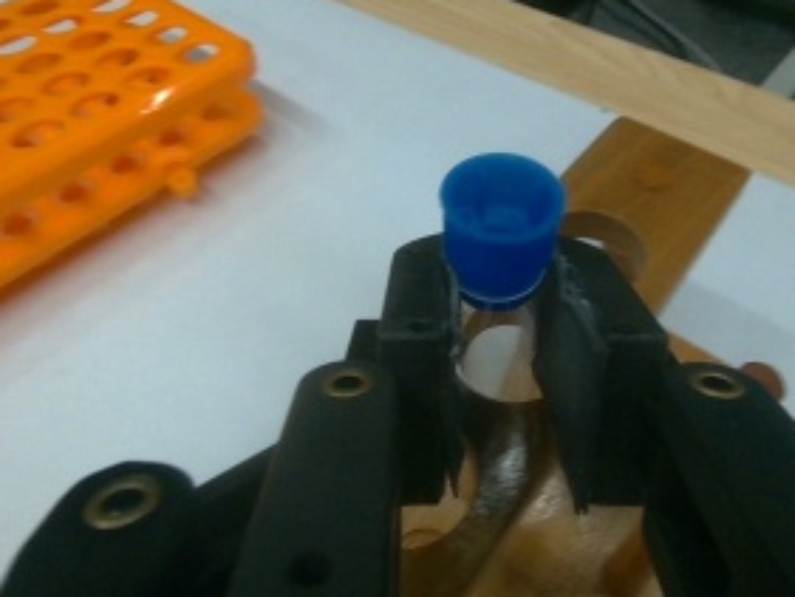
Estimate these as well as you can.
open gripper how much for the blue cap?

0.013 m

I'm curious how long the blue cap is.

0.019 m

Depth estimate for the blue cap, please.

0.072 m

Tell me how far it is between the blue cap at pixel (499, 190) and the orange rack at pixel (49, 108).

0.221 m

